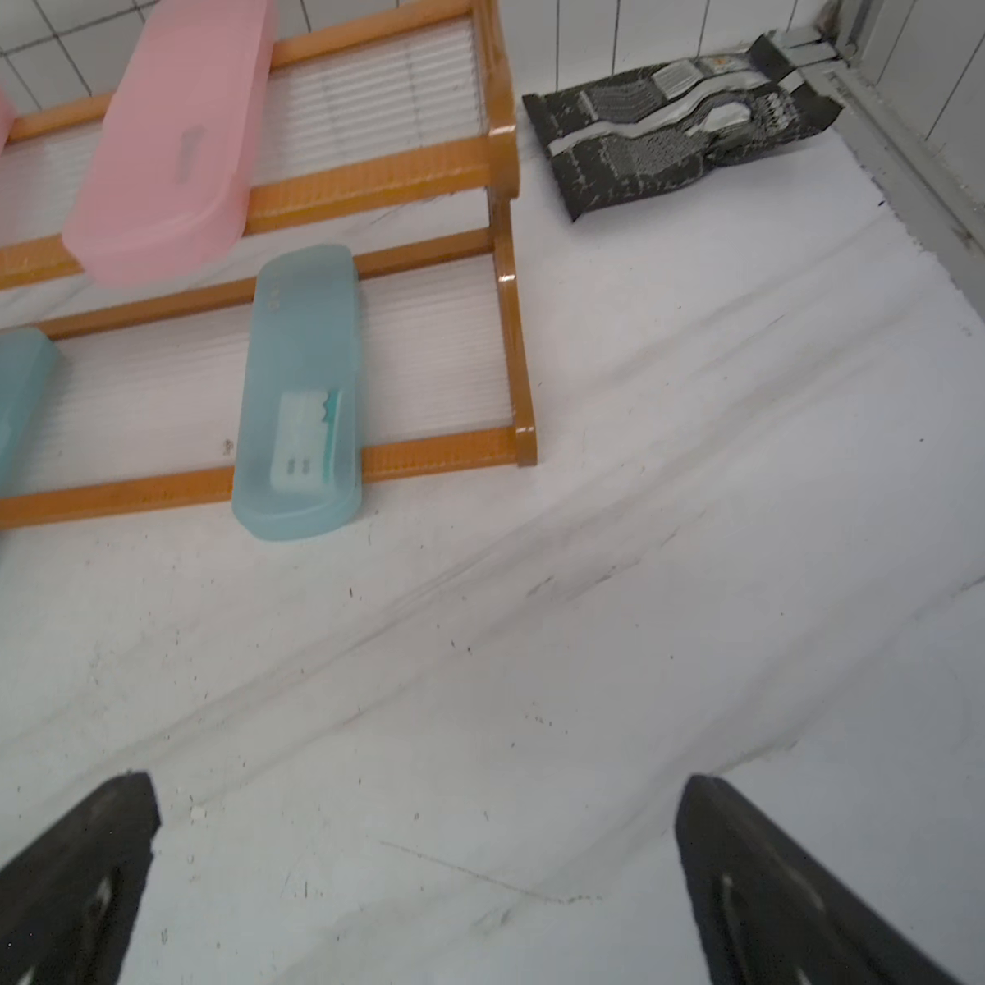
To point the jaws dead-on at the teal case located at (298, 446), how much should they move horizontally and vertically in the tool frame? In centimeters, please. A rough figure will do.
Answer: left: 8, down: 4
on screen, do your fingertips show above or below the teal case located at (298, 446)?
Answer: below
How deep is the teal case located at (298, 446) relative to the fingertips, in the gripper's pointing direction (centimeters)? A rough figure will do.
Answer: 24
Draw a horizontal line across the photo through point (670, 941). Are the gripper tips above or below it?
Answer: above
